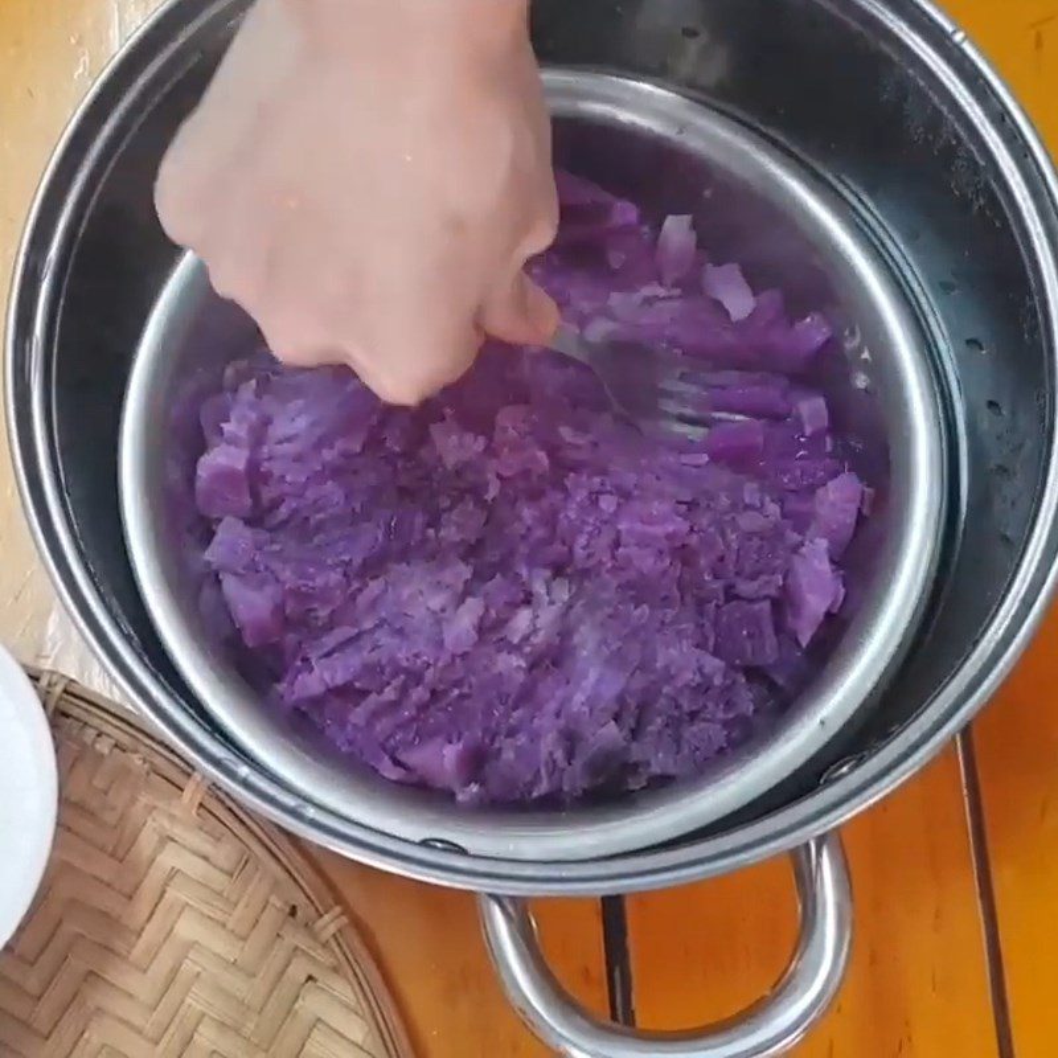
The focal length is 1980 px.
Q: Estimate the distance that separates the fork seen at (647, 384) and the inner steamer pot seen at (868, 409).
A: 2.4 inches or so.
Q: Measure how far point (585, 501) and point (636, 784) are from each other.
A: It comes to 2.9 inches.
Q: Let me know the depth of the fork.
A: 21.2 inches.
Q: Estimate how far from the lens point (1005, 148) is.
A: It's 18.6 inches away.
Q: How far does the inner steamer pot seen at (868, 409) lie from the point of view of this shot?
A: It's 20.4 inches away.
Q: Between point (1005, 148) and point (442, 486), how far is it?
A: Straight line: 6.4 inches.
